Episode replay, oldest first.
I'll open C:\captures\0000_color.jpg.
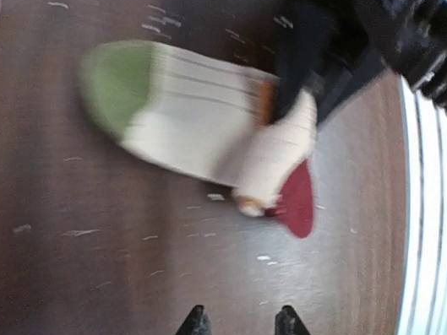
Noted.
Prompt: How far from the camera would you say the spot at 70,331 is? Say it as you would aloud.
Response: fifteen centimetres

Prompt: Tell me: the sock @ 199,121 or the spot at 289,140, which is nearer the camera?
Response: the spot at 289,140

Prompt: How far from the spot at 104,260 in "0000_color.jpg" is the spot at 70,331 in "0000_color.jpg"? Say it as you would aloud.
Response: six centimetres

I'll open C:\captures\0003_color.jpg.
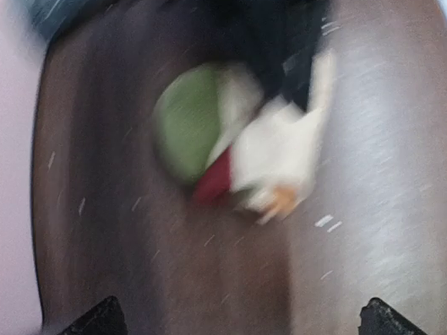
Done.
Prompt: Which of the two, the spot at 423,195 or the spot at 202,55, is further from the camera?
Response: the spot at 202,55

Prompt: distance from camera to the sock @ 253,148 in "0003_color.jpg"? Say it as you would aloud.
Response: thirteen centimetres

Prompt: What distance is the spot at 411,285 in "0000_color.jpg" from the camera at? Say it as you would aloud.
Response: nineteen centimetres

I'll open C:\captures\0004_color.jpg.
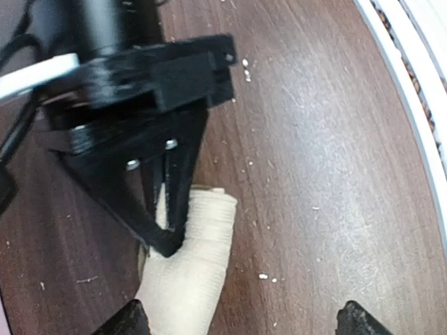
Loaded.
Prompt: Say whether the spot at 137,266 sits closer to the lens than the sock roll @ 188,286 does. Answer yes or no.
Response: no

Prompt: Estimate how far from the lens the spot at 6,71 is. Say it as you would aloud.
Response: twenty-one centimetres

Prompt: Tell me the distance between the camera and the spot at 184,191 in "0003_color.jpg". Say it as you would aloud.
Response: seventeen centimetres

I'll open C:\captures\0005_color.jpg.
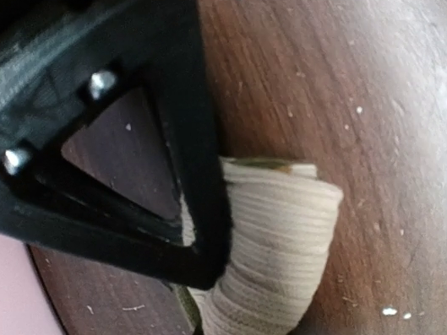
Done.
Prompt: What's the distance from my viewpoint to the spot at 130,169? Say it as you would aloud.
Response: twelve centimetres

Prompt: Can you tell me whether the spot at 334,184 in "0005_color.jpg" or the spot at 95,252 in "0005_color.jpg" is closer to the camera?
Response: the spot at 95,252 in "0005_color.jpg"

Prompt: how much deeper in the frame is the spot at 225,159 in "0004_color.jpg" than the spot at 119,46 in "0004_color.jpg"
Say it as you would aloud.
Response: eight centimetres

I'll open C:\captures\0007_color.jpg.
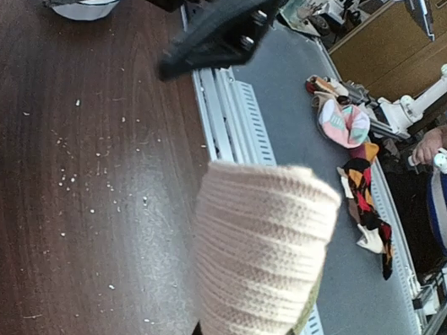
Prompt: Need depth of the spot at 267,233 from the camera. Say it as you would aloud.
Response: six centimetres

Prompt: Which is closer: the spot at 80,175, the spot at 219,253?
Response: the spot at 219,253

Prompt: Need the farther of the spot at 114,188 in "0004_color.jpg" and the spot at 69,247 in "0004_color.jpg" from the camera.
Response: the spot at 69,247 in "0004_color.jpg"

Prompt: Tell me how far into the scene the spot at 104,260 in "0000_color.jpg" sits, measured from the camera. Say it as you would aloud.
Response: sixteen centimetres

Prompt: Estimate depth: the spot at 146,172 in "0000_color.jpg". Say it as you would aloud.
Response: seventeen centimetres

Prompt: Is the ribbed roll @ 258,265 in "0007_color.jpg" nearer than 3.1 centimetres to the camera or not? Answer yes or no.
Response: no

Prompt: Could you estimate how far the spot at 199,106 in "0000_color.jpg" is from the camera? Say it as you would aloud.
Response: seventeen centimetres

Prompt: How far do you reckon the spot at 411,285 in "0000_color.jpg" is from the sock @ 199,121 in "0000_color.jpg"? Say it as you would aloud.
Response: twenty-two centimetres

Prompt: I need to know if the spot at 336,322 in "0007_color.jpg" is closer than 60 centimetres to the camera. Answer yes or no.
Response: yes

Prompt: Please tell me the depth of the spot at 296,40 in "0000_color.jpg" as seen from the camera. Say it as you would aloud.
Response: twelve centimetres

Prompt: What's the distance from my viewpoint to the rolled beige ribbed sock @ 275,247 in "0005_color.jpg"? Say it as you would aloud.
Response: six centimetres

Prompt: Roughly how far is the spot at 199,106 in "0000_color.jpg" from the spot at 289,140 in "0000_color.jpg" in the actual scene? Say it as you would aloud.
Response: six centimetres

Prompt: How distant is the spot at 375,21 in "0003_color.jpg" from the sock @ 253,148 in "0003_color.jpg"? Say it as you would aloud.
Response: fourteen centimetres

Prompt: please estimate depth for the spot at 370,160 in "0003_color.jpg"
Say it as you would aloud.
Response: fifteen centimetres

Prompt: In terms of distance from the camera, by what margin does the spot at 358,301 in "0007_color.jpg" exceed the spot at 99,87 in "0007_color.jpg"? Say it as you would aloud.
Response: nine centimetres

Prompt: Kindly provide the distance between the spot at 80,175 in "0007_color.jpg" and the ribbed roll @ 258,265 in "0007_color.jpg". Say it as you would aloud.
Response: twenty-eight centimetres

